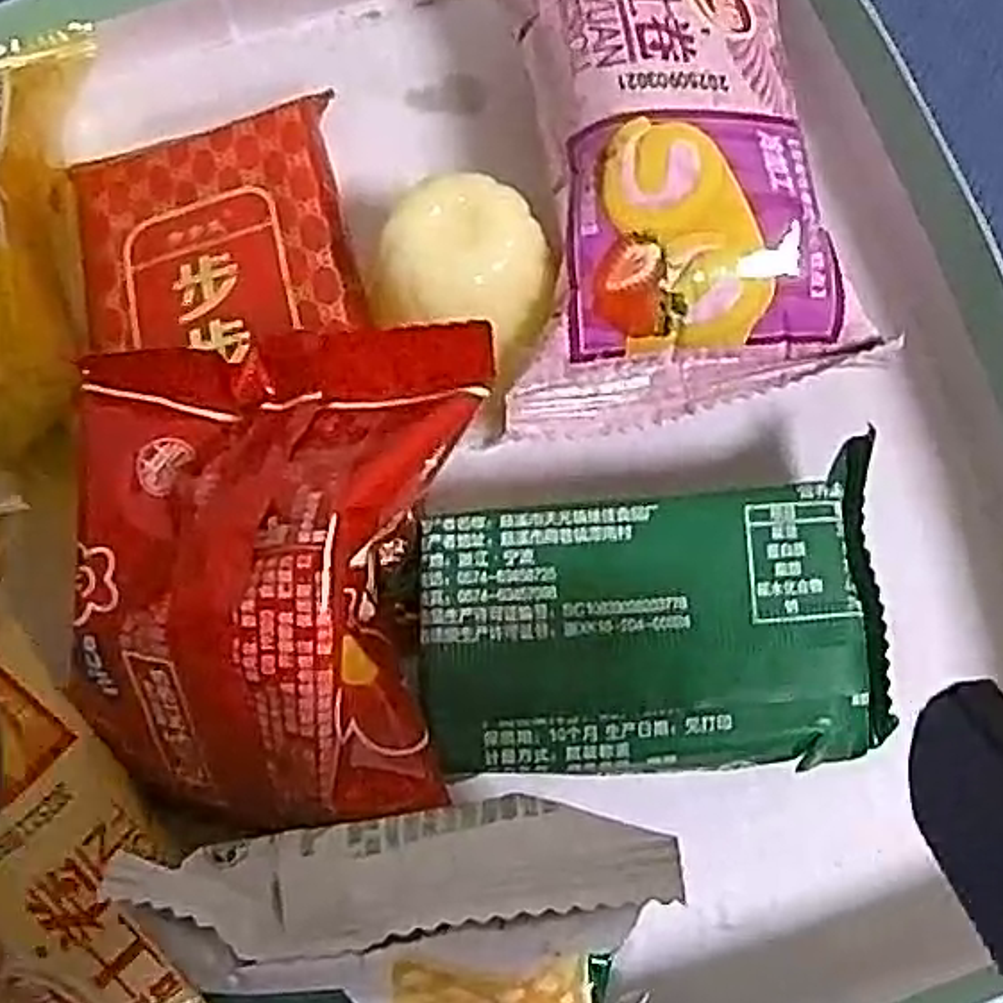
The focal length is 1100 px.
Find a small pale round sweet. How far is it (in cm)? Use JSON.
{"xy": [460, 251], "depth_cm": 17.3}
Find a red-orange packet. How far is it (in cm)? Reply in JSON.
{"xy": [242, 669], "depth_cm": 13.5}
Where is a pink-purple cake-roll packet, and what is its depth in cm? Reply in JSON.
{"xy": [698, 267], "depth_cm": 16.9}
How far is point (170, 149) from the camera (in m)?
0.22
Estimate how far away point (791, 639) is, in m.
0.15
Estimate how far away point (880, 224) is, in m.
0.20
